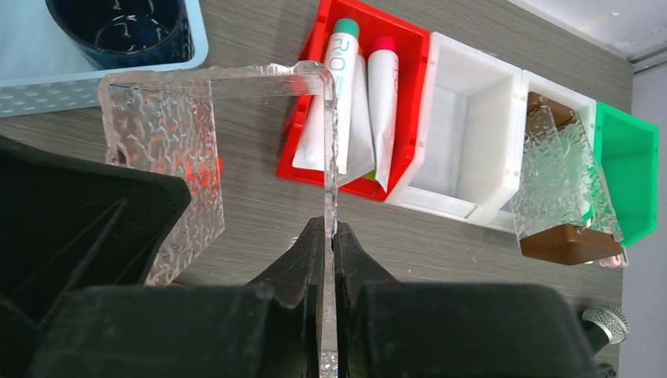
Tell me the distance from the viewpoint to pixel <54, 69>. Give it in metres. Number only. 0.305
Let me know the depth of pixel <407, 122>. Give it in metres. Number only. 0.338
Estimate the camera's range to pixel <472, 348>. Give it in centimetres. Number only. 3.1
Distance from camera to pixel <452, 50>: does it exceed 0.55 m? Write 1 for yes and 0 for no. 0
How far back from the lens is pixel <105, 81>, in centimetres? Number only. 12.3
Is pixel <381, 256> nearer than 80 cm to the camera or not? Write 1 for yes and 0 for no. 1
